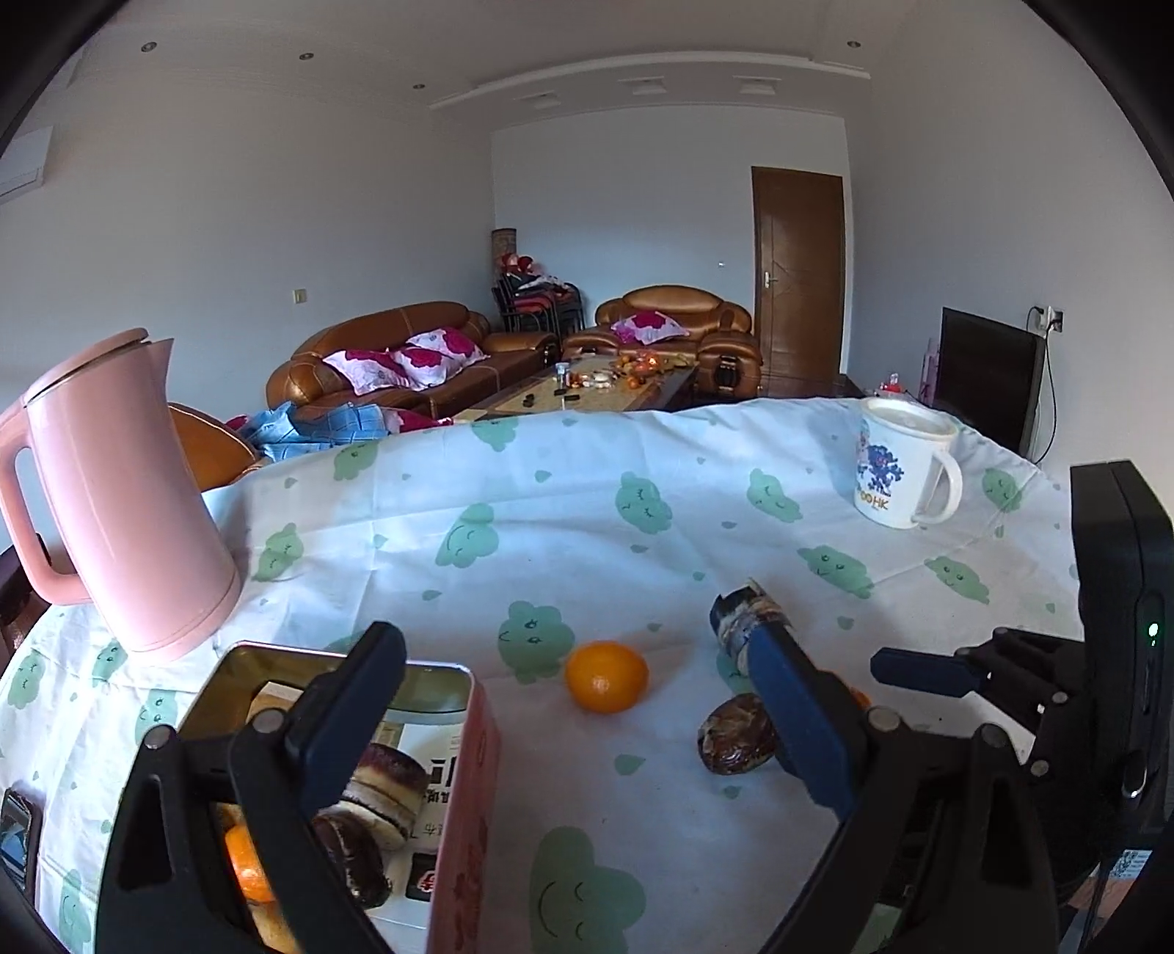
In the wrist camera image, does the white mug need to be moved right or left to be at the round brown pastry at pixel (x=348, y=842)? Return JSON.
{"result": "left"}
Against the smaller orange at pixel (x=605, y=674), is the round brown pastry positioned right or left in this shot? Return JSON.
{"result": "left"}
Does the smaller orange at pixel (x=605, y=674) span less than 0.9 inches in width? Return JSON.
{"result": false}
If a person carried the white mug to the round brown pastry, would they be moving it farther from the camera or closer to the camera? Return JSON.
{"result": "closer"}
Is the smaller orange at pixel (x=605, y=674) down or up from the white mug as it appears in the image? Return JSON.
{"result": "down"}
